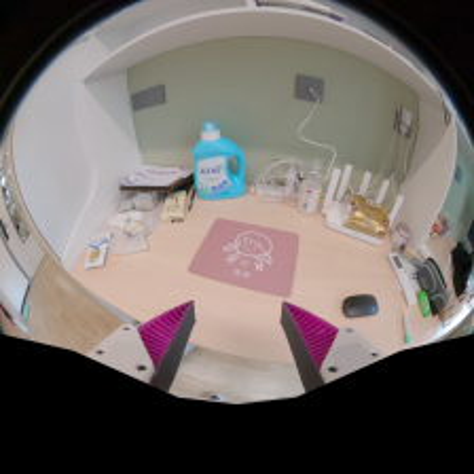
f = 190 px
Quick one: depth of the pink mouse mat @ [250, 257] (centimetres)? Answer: 48.2
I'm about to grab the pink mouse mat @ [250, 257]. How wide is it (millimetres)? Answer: 263
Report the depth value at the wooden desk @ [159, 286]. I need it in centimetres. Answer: 42.5
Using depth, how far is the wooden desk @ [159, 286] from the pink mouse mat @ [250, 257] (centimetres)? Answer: 24.8
